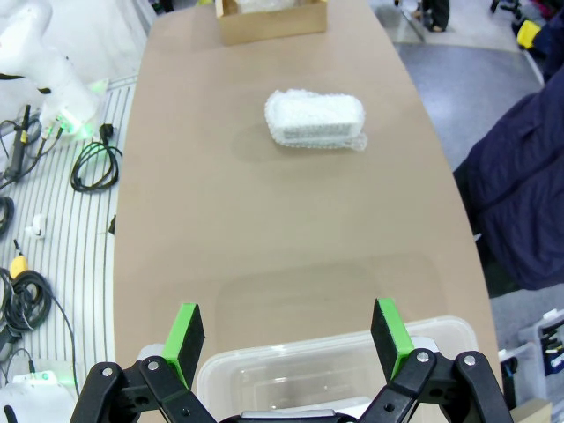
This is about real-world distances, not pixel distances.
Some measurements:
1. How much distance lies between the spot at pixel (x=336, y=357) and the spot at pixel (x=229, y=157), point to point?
36.8 cm
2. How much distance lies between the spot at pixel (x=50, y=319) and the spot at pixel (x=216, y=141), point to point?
56.6 cm
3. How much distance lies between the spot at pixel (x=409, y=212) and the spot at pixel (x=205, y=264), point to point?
33.0 cm
